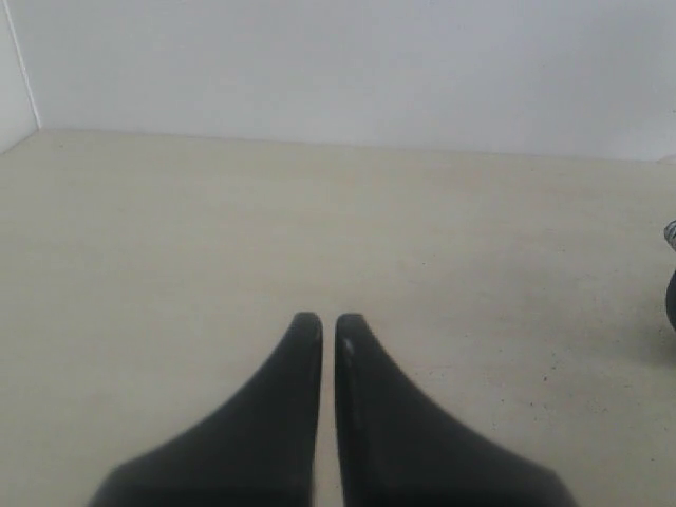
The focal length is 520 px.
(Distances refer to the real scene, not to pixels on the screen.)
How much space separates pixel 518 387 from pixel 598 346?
0.262 feet

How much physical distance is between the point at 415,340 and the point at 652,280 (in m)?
0.227

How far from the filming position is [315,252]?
46.6cm

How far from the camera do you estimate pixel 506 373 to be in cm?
35.2

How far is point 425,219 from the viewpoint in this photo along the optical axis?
525 mm

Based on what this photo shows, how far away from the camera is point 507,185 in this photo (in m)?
0.595

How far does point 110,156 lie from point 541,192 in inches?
19.74

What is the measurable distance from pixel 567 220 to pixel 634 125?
0.664 ft

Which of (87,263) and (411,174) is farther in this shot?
(411,174)

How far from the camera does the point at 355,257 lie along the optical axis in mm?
463

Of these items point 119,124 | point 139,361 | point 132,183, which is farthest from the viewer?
point 119,124

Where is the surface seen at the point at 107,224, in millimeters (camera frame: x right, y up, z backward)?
(-217, 5, -497)

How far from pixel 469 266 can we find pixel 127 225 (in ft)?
1.049

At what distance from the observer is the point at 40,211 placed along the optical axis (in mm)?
515

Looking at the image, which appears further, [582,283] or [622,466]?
[582,283]

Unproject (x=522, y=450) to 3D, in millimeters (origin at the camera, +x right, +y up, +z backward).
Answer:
(107, -127, -302)

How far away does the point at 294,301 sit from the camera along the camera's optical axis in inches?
16.10

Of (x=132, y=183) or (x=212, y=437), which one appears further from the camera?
(x=132, y=183)

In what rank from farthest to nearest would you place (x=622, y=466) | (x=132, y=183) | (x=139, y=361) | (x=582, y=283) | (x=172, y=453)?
(x=132, y=183), (x=582, y=283), (x=139, y=361), (x=622, y=466), (x=172, y=453)

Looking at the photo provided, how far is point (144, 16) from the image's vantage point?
59.8 cm

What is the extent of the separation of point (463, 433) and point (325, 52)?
1.917 feet

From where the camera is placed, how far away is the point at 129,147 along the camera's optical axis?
65.1 cm

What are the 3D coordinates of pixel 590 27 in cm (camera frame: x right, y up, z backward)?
(28.0, 22.2, -57.8)
